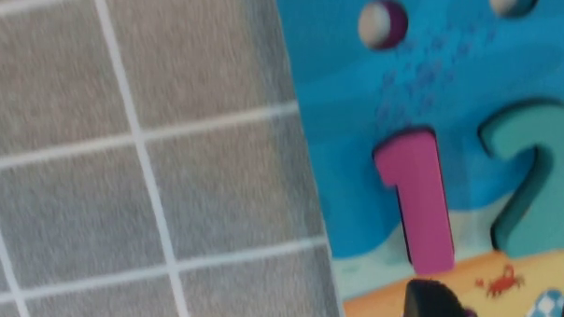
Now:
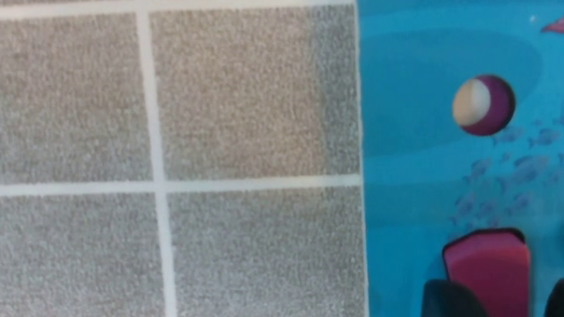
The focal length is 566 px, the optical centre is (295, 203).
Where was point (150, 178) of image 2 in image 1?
[129, 131]
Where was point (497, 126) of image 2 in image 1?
[397, 40]
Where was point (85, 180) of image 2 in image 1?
[77, 141]
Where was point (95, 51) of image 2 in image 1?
[67, 33]
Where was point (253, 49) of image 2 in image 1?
[191, 8]
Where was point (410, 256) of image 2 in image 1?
[348, 162]
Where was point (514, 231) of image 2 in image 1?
[425, 128]
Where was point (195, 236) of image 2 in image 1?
[174, 175]
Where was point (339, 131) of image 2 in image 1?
[274, 67]
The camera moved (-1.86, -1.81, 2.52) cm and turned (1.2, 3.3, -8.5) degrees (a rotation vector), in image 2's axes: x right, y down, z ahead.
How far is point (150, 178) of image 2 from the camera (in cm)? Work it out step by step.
In image 1: (129, 131)
Lens distortion: small
With the camera's turn undone = (129, 131) rotated by (-1.2, -3.3, 8.5) degrees = (106, 115)
Parallax in y = 115 − 178 = -63 px
Pixels from centre = 115 − 203 = -88 px
Depth = (focal length × move down − pixels from centre × move ahead) / parallax = (566 × (-1.81) − (-88) × 2.52) / (-63) = (-1024.46 − (-221.76)) / (-63) = -802.7 / (-63) = 12.7 cm
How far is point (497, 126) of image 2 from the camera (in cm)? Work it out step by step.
In image 1: (397, 40)
Lens distortion: small
With the camera's turn undone = (397, 40) rotated by (-1.2, -3.3, 8.5) degrees = (385, 68)
Parallax in x = 385 − 497 = -112 px
Pixels from centre = 385 − 295 = 90 px
Depth = (focal length × move right − pixels from centre × move ahead) / parallax = (566 × (-1.86) − 90 × 2.52) / (-112) = (-1052.76 − 226.8) / (-112) = -1279.56 / (-112) = 11.4 cm
